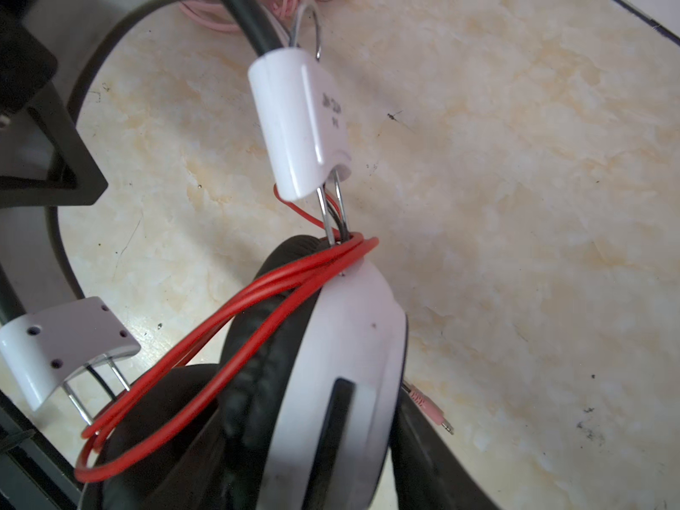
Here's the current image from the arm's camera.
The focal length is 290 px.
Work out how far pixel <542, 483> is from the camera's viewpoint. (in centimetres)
27.0 cm
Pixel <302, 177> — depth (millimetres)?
75 mm
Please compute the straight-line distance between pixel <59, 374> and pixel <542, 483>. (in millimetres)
356 mm
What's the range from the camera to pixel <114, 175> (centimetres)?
25.6 cm
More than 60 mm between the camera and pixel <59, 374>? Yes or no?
yes
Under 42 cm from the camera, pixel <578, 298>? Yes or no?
yes
